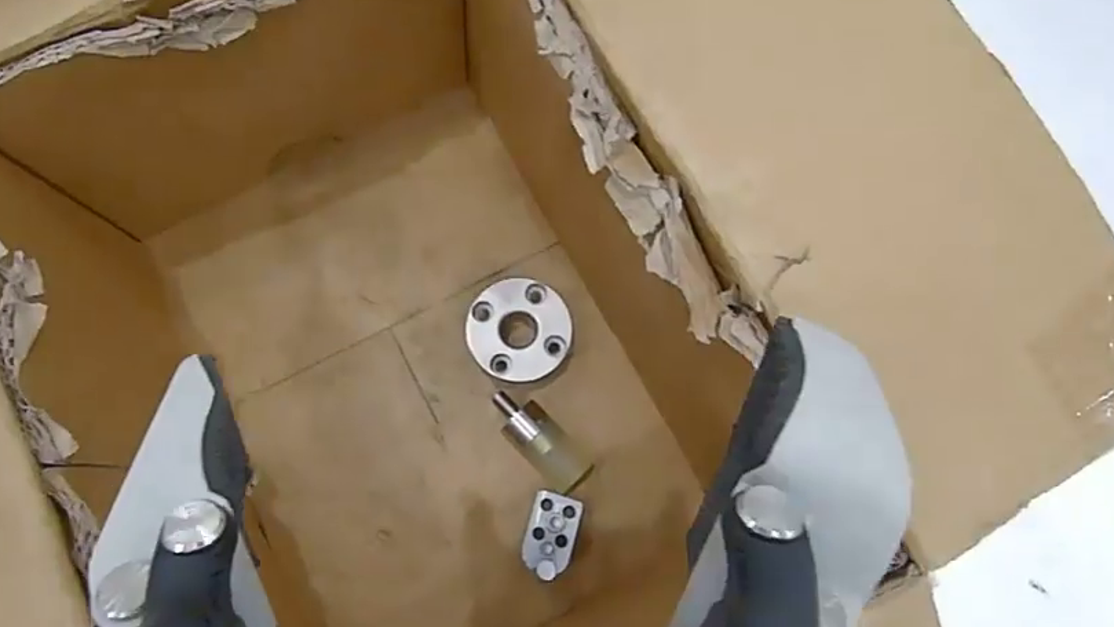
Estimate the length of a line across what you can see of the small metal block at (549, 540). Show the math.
Actual size ≈ 4.2 cm
Edge pixels: (539, 579), (562, 495)
Apparent size = √((562 − 539)² + (579 − 495)²) = 87 px
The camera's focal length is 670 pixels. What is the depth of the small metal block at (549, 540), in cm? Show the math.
Depth = focal length × actual size / apparent size = 670 × 4.2 / 87 = 32.3 cm
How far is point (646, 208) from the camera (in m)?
0.238
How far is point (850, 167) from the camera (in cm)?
21.5
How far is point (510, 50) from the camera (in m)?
0.297
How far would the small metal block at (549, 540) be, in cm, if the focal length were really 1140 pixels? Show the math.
Depth = focal length × actual size / apparent size = 1140 × 4.2 / 87 = 55.0 cm
